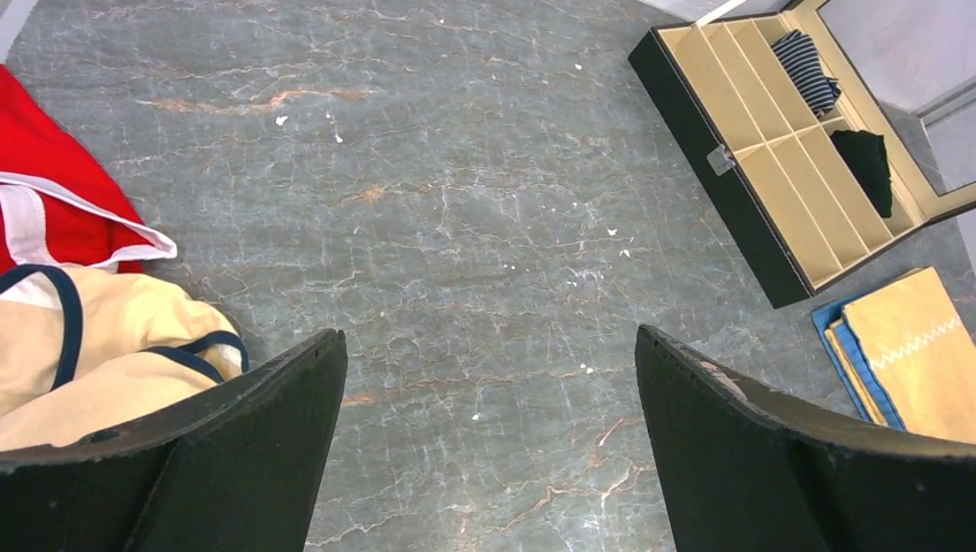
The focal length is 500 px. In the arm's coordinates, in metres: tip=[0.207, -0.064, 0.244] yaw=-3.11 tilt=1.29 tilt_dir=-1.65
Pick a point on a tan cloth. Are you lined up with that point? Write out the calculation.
Tan cloth: at (144, 315)
Spot straight below the gripper: (380, 422)
Error right in the image: about -0.150 m
Error up in the image: about 0.055 m
Image right, in the arm's axes = (cos(yaw), sin(yaw)) = (cos(-3.11), sin(-3.11)) = (-1.000, -0.032)
Image up, in the arm's axes = (-sin(yaw), cos(yaw)) = (0.032, -1.000)
Move = error right * image right + error up * image up = -0.150 * (-1.000, -0.032) + 0.055 * (0.032, -1.000) = (0.152, -0.050) m
Target = tip + move = (0.207, -0.064) + (0.152, -0.050) = (0.359, -0.114) m
Distance to move = sqrt(0.152^2 + (-0.050)^2) = 0.160 m
Lined up (within 0.02 m)? 0.160 >= 0.02, so no
